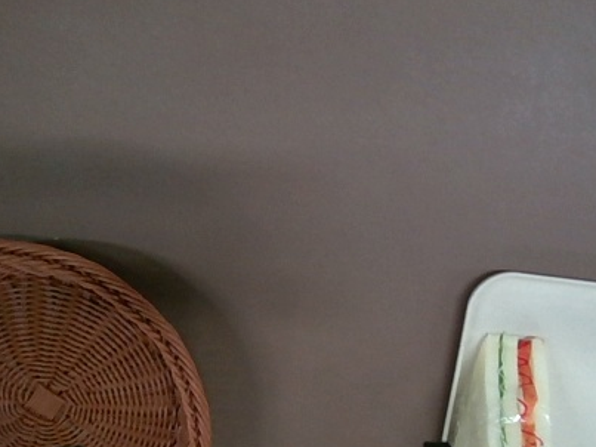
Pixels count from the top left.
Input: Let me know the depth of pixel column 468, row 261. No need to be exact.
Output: 0.45 m
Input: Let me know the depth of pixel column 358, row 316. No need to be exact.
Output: 0.47 m
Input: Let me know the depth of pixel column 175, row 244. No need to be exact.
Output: 0.47 m
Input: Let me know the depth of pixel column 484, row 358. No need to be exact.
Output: 0.45 m
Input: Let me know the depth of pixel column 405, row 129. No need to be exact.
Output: 0.44 m
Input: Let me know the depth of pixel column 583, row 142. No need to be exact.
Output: 0.43 m
